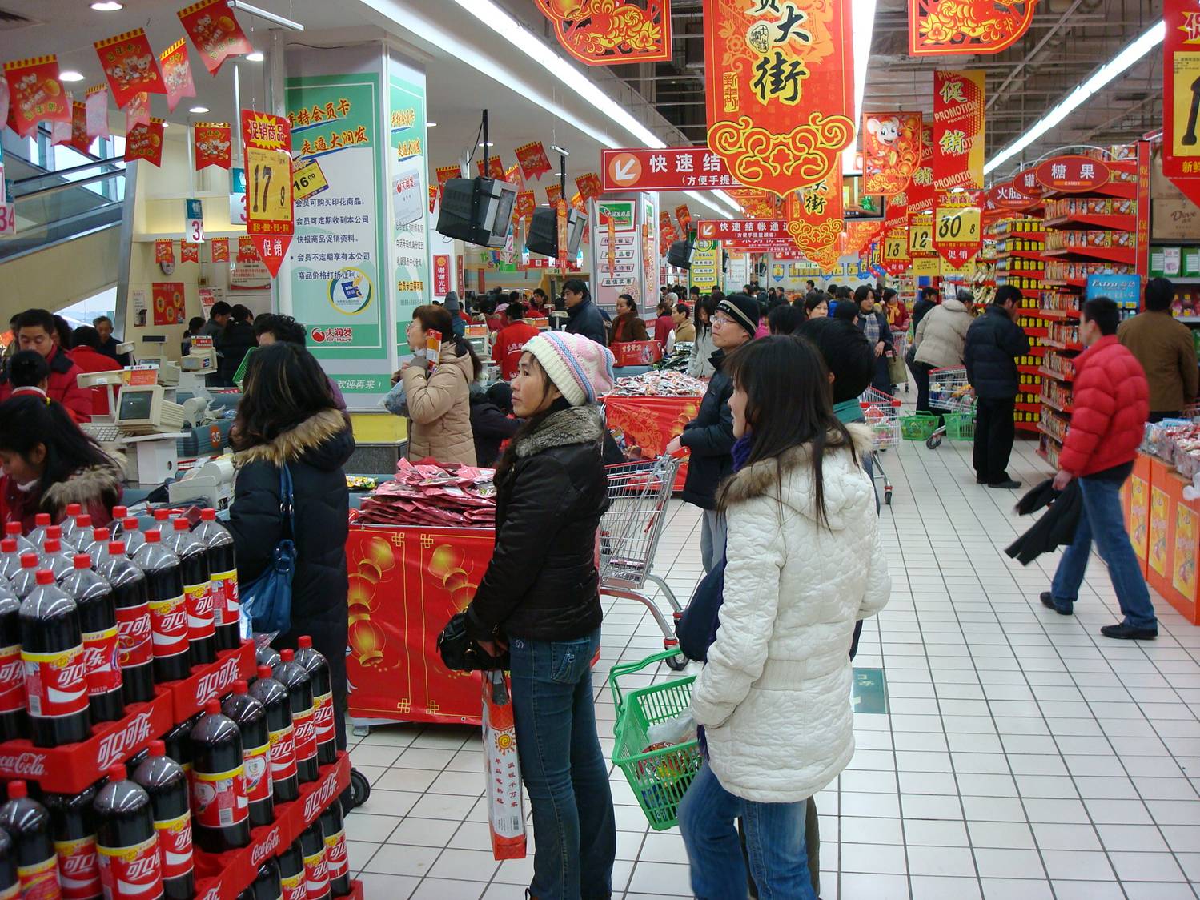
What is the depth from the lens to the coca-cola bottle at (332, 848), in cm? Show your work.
Edges: (330, 805), (341, 896)
Real span across the view ≈ 23.4 cm
Apparent span = sqrt((341 - 330)^2 + (896 - 805)^2) = 92 px
Focal length ≈ 1110 px
Distance = focal length * real span / apparent span = 1110 * 23.4 / 92 = 282.3 cm
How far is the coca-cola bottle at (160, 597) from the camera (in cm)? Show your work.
Edges: (150, 529), (179, 680)
Real span across the view ≈ 31.3 cm
Apparent span = sqrt((179 - 150)^2 + (680 - 529)^2) = 154 px
Distance = focal length * real span / apparent span = 1110 * 31.3 / 154 = 225.6 cm
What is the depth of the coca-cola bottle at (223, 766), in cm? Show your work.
Edges: (212, 699), (223, 852)
Real span across the view ≈ 31.6 cm
Apparent span = sqrt((223 - 212)^2 + (852 - 699)^2) = 153 px
Distance = focal length * real span / apparent span = 1110 * 31.6 / 153 = 229.3 cm
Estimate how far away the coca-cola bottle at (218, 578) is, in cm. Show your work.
Edges: (206, 508), (237, 647)
Real span across the view ≈ 32.0 cm
Apparent span = sqrt((237 - 206)^2 + (647 - 508)^2) = 142 px
Distance = focal length * real span / apparent span = 1110 * 32.0 / 142 = 250.1 cm
